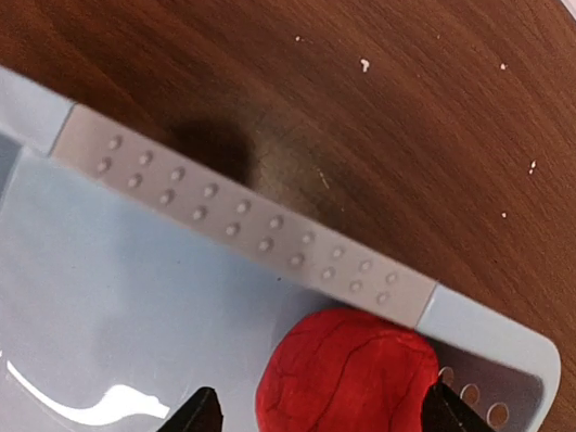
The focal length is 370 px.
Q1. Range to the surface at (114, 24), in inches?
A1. The surface at (114, 24) sits about 5.2 in away.

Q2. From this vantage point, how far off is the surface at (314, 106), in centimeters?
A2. It's about 15.0 cm away.

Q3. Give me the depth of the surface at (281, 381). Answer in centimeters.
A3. 11.0 cm.

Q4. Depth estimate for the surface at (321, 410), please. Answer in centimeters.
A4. Approximately 9.7 cm.

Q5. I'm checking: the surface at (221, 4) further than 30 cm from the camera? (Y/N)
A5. N

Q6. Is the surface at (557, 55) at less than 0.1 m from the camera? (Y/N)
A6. N

